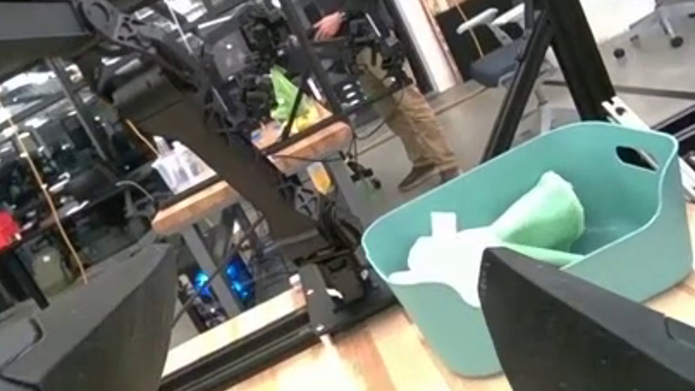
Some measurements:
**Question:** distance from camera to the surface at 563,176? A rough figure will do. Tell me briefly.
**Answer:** Roughly 63 cm from the viewpoint.

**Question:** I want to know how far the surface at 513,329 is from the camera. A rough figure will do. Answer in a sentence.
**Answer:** I'd estimate 10 cm.

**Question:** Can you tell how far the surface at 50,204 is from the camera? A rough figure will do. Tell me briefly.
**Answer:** Approximately 417 cm.

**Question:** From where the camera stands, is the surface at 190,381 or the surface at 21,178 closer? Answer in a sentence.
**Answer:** Pretty sure it's the surface at 190,381.

